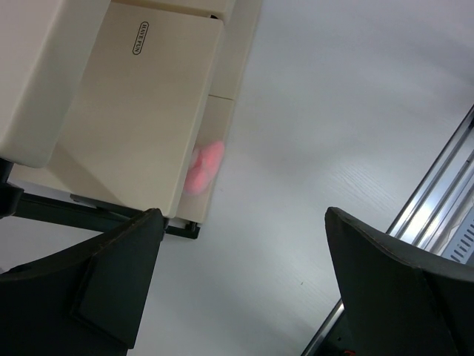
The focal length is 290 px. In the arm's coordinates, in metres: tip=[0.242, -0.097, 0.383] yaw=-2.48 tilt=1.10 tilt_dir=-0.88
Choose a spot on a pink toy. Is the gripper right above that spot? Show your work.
Pink toy: at (206, 159)
Spot straight below the gripper: (256, 237)
Gap right in the image ≈ -0.076 m
Gap up in the image ≈ 0.119 m
Image right, in the arm's axes = (cos(yaw), sin(yaw)) = (cos(-2.48), sin(-2.48)) = (-0.789, -0.614)
Image up, in the arm's axes = (-sin(yaw), cos(yaw)) = (0.614, -0.789)
Move = gap right · image right + gap up · image up = -0.076 · (-0.789, -0.614) + 0.119 · (0.614, -0.789) = (0.133, -0.047) m
Target = tip + move = (0.242, -0.097) + (0.133, -0.047) = (0.375, -0.144) m
Distance to move = √(0.133² + (-0.047)²) = 0.141 m
Lined up (within 0.02 m)? 0.141 ≥ 0.02, so no
